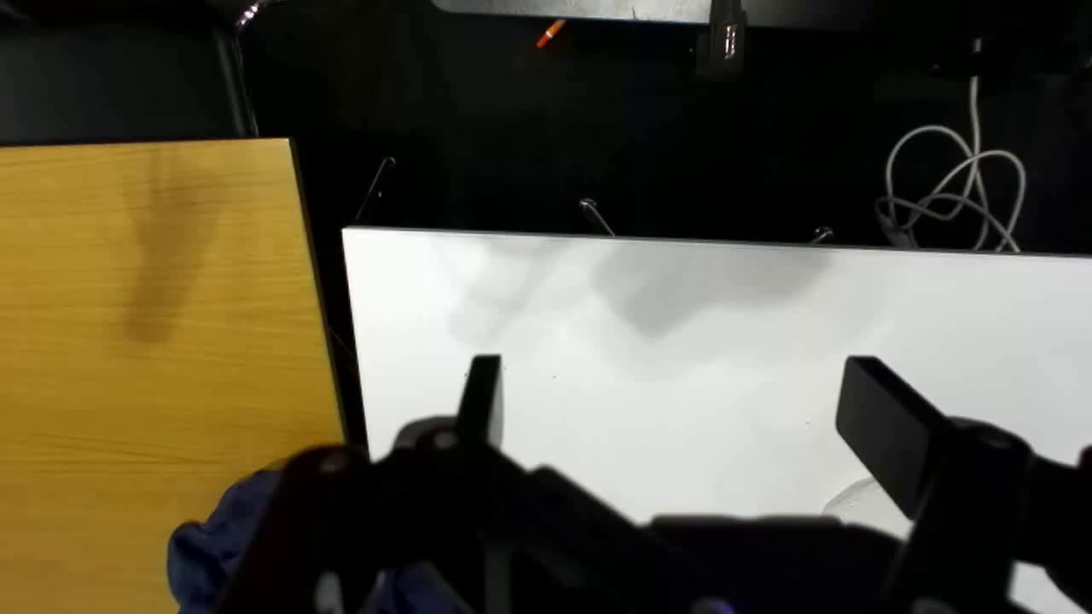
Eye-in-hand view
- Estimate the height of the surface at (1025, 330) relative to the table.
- 0.000 metres
